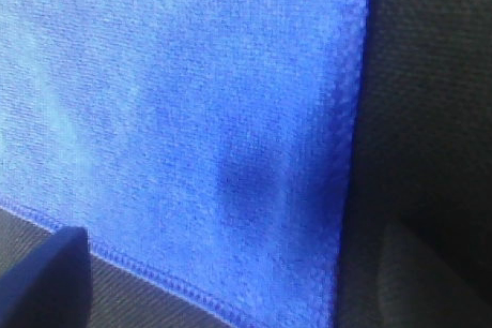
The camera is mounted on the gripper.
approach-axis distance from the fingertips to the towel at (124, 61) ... 4.6 cm.
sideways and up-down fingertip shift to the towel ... 2.9 cm left, 3.5 cm up.
